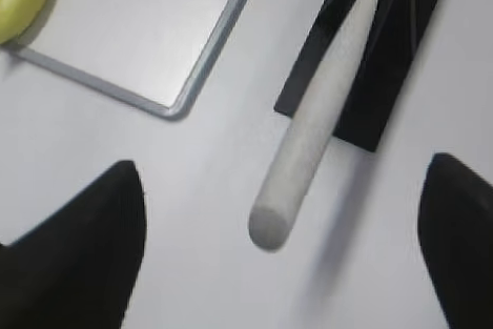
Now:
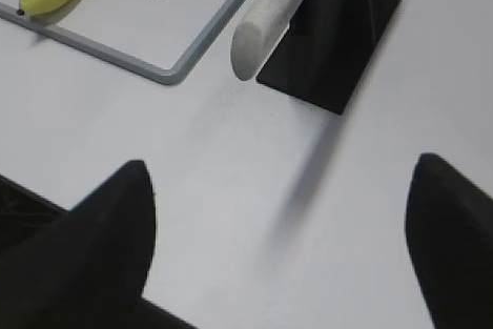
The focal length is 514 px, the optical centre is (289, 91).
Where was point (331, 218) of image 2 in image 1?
[367, 287]
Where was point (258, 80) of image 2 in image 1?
[276, 111]
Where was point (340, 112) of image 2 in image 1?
[373, 150]
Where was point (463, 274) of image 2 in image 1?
on the gripper
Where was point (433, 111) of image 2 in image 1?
[480, 143]
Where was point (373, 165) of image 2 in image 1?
[412, 219]
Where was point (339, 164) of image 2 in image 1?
[373, 219]
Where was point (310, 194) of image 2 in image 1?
[343, 259]
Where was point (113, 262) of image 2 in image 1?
on the gripper
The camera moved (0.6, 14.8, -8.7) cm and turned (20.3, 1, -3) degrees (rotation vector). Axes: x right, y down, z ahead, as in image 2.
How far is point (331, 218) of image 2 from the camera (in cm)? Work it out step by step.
Same point in image 1: (367, 287)
Lens distortion: small
Without the rotation = (367, 287) rotated by (-20.3, -1, 3) degrees = (357, 545)
Shift in y = 545 - 218 = 327 px
Pixels from centre = 545 - 91 = 454 px
Depth = (focal length × move down - pixels from centre × move ahead) / shift = (514 × 14.8 - 454 × (-8.7)) / 327 = (7607.2 - (-3949.8)) / 327 = 11557 / 327 = 35.3 cm
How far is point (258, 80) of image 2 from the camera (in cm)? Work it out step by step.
Same point in image 1: (276, 111)
Lens distortion: small
Without the rotation = (276, 111) rotated by (-20.3, -1, 3) degrees = (259, 303)
Shift in y = 303 - 80 = 223 px
Pixels from centre = 303 - 91 = 212 px
Depth = (focal length × move down - pixels from centre × move ahead) / shift = (514 × 14.8 - 212 × (-8.7)) / 223 = (7607.2 - (-1844.4)) / 223 = 9451.6 / 223 = 42.4 cm
